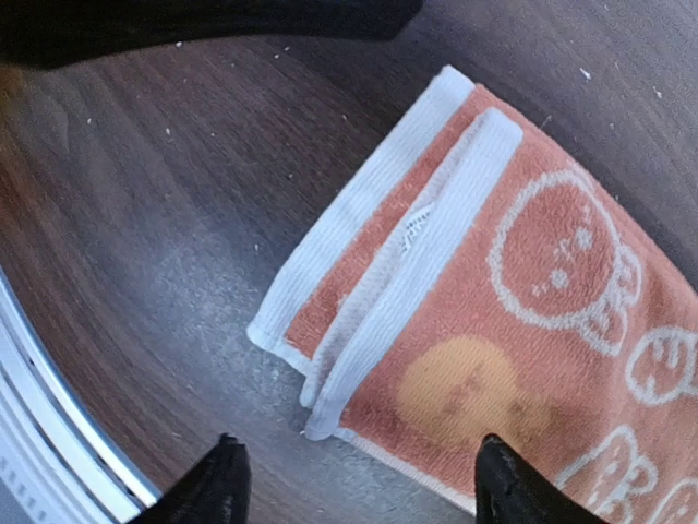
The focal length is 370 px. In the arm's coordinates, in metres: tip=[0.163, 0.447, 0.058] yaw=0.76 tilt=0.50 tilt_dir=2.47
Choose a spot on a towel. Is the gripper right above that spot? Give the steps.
Towel: at (497, 300)
Spot straight below the gripper: (366, 422)
Gap right in the picture ≈ 0.042 m
Gap up in the picture ≈ 0.043 m
Picture right, in the arm's axes = (cos(yaw), sin(yaw)) = (cos(0.76), sin(0.76)) = (0.725, 0.689)
Picture up, in the arm's axes = (-sin(yaw), cos(yaw)) = (-0.689, 0.725)
Move = gap right × picture right + gap up × picture up = 0.042 × (0.725, 0.689) + 0.043 × (-0.689, 0.725) = (0.001, 0.060) m
New position = tip + move = (0.163, 0.447) + (0.001, 0.060) = (0.164, 0.507) m
Length of the move = √(0.001² + 0.060²) = 0.060 m
Lined up (within 0.02 m)? 0.060 ≥ 0.02, so no
